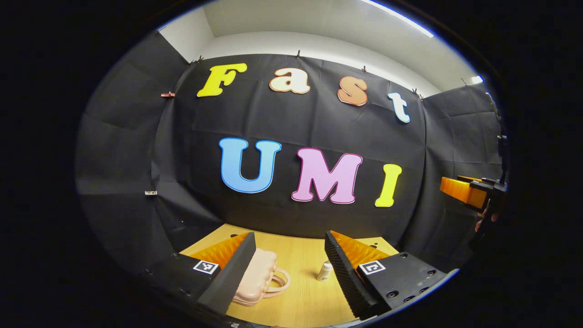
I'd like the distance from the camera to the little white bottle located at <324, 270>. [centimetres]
Its depth is about 40.4 cm.
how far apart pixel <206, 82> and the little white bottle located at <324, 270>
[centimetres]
~126.7 cm
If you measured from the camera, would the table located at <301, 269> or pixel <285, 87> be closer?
That's the table located at <301, 269>.
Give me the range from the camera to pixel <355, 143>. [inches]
Roughly 29.2 in from the viewpoint.
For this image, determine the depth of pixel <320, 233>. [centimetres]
Roughly 81.1 cm from the viewpoint.
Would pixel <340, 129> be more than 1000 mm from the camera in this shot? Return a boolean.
false
